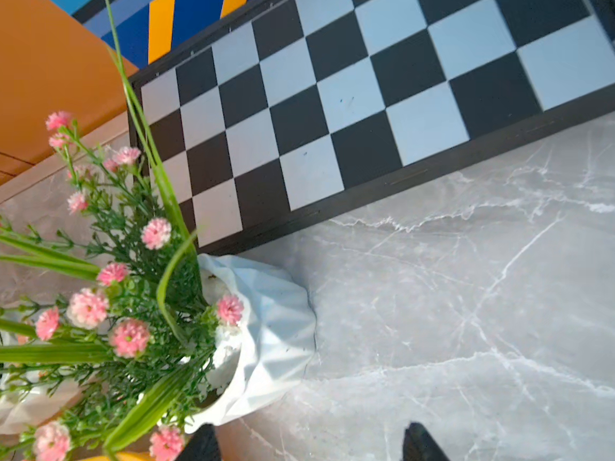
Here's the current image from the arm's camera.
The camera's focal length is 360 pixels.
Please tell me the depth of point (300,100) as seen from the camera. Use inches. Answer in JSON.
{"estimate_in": 9.4}
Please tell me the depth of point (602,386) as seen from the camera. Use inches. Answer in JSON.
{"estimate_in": 7.1}
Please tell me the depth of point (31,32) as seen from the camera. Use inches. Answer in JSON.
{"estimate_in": 11.5}
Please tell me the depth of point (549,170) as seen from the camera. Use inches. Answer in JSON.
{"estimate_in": 8.2}
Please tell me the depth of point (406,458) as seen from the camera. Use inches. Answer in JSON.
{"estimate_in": 3.7}
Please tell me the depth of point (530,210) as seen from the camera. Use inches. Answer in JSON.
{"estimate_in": 8.2}
